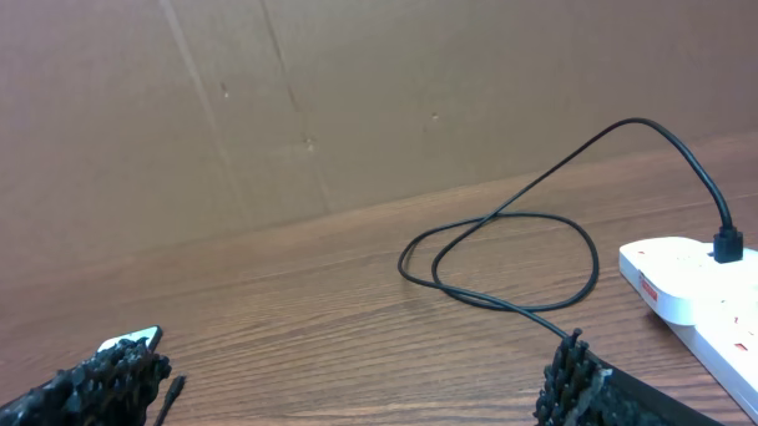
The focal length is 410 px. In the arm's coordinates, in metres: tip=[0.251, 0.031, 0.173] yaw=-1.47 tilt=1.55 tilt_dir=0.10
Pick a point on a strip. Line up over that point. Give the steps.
Strip: pixel (696, 285)
Going straight down, the gripper lands: below the image
Gap right in the image ≈ 0.188 m
Gap up in the image ≈ 0.141 m
Image right, in the arm's axes = (cos(yaw), sin(yaw)) = (cos(-1.47), sin(-1.47)) = (0.101, -0.995)
Image up, in the arm's axes = (-sin(yaw), cos(yaw)) = (0.995, 0.101)
Move = gap right * image right + gap up * image up = 0.188 * (0.101, -0.995) + 0.141 * (0.995, 0.101) = (0.159, -0.173) m
New position = tip + move = (0.251, 0.031) + (0.159, -0.173) = (0.410, -0.142) m
Length of the move = sqrt(0.159^2 + (-0.173)^2) = 0.235 m
Lined up before the move (within 0.02 m)? 0.235 >= 0.02, so no
